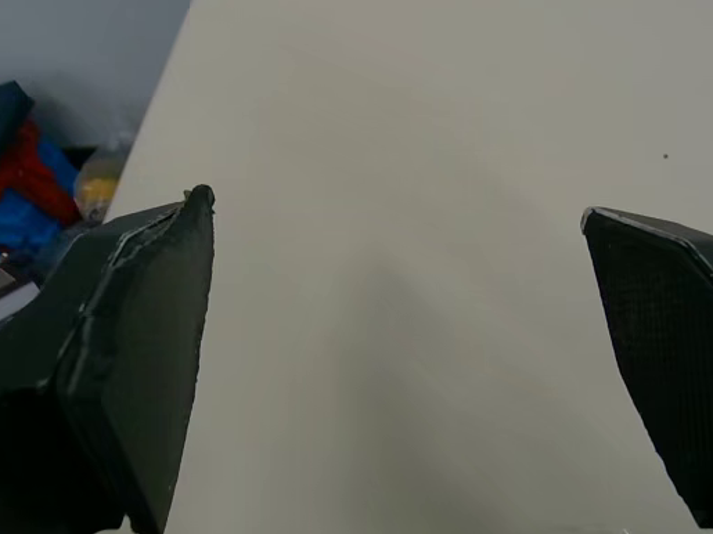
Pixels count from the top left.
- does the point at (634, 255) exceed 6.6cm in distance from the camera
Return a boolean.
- true
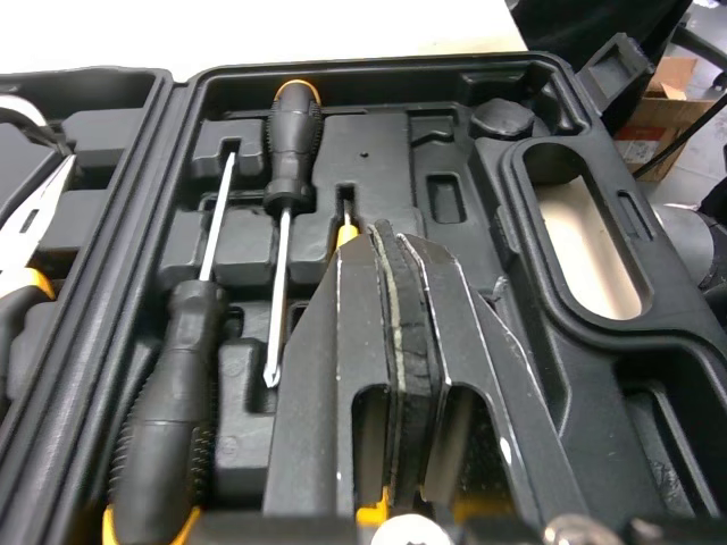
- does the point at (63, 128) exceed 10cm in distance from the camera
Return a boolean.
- true
